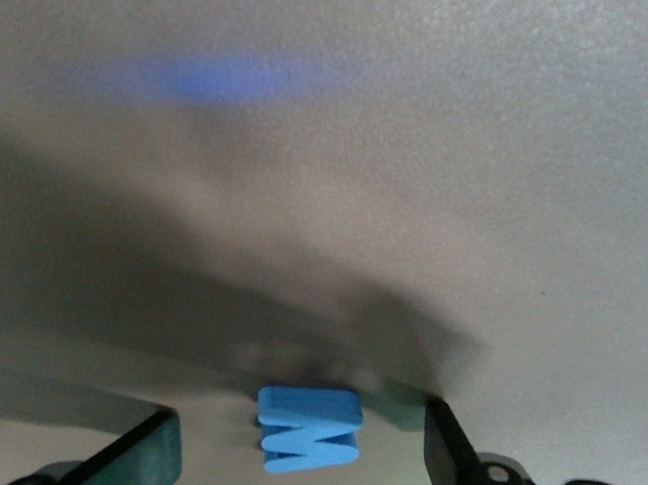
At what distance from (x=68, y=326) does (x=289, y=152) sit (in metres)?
0.070

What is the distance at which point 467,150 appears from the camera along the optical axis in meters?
0.085

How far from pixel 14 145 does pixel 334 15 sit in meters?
0.060

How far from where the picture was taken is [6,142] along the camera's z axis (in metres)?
0.078

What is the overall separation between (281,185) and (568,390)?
117 mm

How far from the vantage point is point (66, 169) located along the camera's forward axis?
82 millimetres

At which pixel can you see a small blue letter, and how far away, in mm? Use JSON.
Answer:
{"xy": [310, 432], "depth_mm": 127}

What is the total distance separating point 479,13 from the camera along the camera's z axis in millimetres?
71

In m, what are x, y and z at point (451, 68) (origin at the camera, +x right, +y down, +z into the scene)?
(0.022, -0.030, 0.076)

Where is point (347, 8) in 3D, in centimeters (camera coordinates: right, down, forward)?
(0.4, -3.7, 7.0)

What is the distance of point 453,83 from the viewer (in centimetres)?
7.8

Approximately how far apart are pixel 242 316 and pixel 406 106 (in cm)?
6.2

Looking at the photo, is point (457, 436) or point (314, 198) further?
point (457, 436)

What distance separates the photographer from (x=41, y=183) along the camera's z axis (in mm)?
83

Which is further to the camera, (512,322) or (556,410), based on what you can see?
(556,410)

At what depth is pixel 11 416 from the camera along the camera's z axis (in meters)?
0.126

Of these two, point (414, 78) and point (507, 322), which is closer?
point (414, 78)

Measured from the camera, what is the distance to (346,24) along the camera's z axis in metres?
0.071
